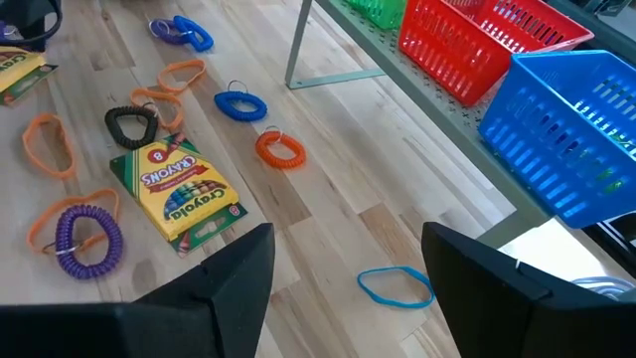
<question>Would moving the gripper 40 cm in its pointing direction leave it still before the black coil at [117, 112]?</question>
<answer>no</answer>
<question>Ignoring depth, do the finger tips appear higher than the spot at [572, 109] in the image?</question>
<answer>no</answer>
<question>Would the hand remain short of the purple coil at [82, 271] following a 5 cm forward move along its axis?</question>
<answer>yes</answer>
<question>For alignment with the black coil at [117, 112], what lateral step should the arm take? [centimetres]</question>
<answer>left: 22.7 cm</answer>
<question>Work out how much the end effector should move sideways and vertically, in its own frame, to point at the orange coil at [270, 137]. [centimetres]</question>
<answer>left: 7.3 cm, down: 3.1 cm</answer>
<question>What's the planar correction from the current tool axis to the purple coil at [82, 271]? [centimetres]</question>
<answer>left: 19.0 cm, down: 9.2 cm</answer>
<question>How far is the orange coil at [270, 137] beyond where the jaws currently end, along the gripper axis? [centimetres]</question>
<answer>about 26.6 cm</answer>
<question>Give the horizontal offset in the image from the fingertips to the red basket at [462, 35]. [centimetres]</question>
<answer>right: 9.3 cm</answer>
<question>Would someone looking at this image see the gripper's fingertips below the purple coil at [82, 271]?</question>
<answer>no</answer>
